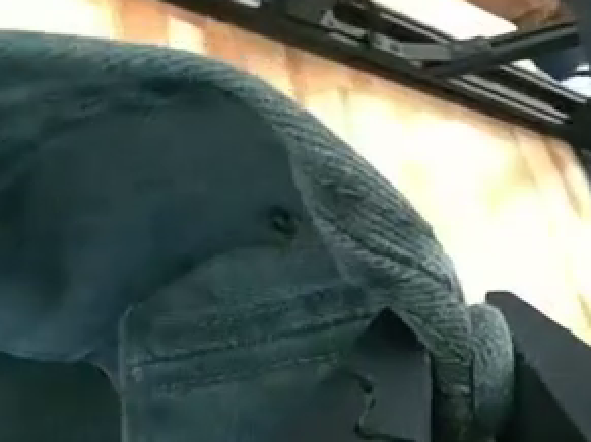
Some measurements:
Operator: Compute the depth of the surface at x=514, y=321 in camera coordinates. Answer in meters. Reply in plain English.
Robot: Approximately 0.087 m.
Operator: Give me the range from the camera to the surface at x=360, y=132. Answer in meters. Reply in plain English.
Robot: The depth is 0.487 m.
Operator: Find the distance between the surface at x=33, y=25 and the camera. Answer in meters. Reply in plain English.
Robot: 0.385 m from the camera.
Operator: Is the surface at x=348, y=376 nearer to the point the photo was taken from than the surface at x=421, y=187?
Robot: Yes
Operator: Tell me how far into the scene the surface at x=319, y=11 sits, measured from the camera. Answer in meters. Reply in plain English.
Robot: Roughly 0.489 m.
Operator: Estimate the real-world distance between the surface at x=514, y=321 and the surface at x=33, y=25. Answer in meters. Reply in plain English.
Robot: Best guess: 0.364 m.
Operator: please estimate depth for the surface at x=419, y=33
Answer in meters. Reply in plain English.
Robot: Estimated at 0.568 m.
